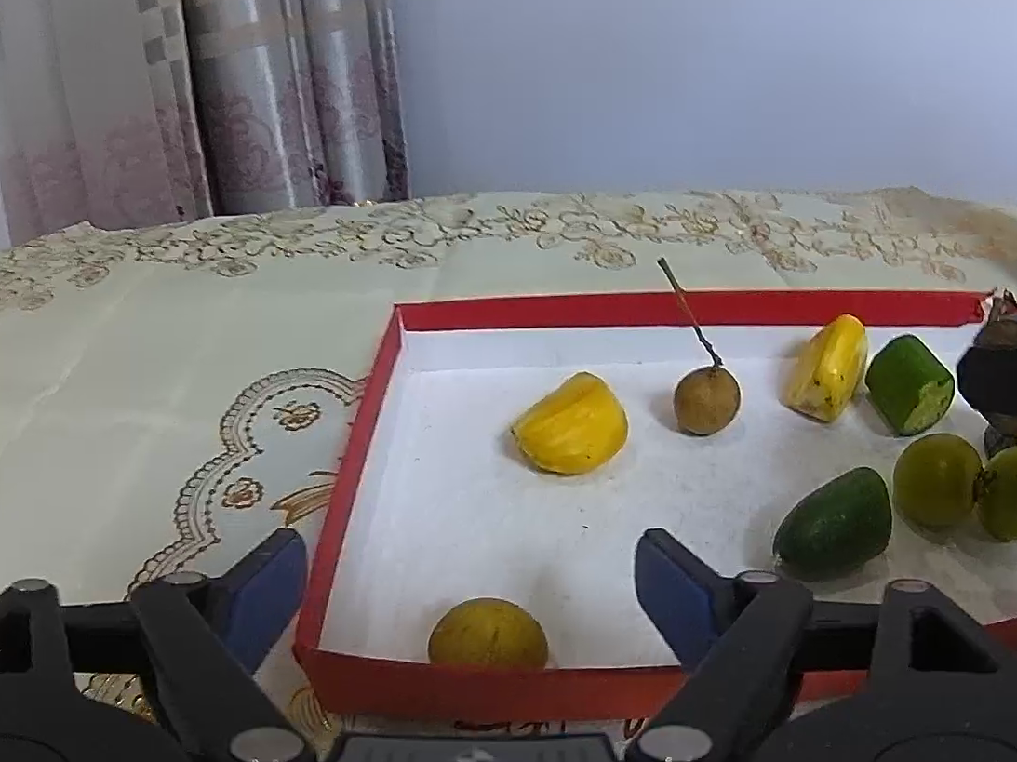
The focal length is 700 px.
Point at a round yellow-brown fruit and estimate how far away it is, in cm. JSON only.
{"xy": [486, 631], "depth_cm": 17.4}
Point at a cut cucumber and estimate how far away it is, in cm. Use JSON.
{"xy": [909, 387], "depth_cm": 24.6}
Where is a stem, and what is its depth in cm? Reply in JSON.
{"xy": [662, 257], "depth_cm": 40.8}
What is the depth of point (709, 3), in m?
0.887
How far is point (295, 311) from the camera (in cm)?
38.4
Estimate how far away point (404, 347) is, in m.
0.315
